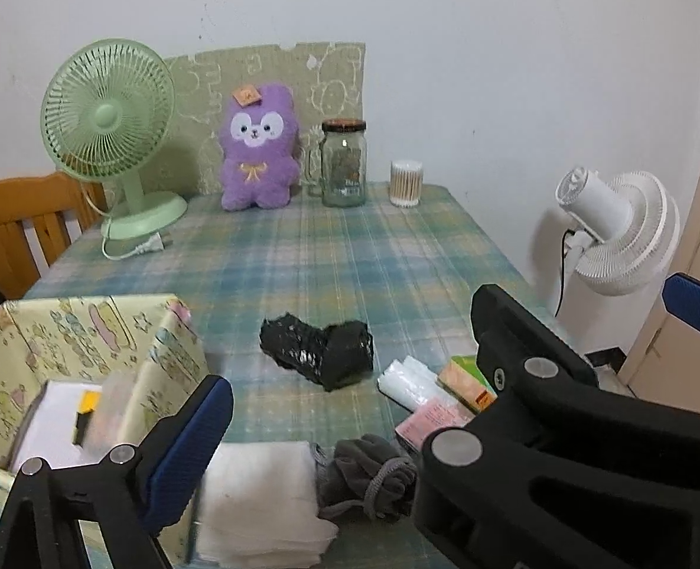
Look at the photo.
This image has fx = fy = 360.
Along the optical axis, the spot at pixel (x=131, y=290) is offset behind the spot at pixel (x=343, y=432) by 148 millimetres.
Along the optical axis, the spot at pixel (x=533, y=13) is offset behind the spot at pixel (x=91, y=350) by 278 millimetres.
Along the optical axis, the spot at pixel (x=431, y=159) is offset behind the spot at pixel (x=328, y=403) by 411 millimetres.
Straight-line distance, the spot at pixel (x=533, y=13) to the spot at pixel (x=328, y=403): 783 millimetres.
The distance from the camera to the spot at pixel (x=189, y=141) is 614 millimetres.
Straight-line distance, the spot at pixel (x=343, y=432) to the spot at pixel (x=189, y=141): 608 millimetres.
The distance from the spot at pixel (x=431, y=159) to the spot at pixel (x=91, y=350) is 657 millimetres.
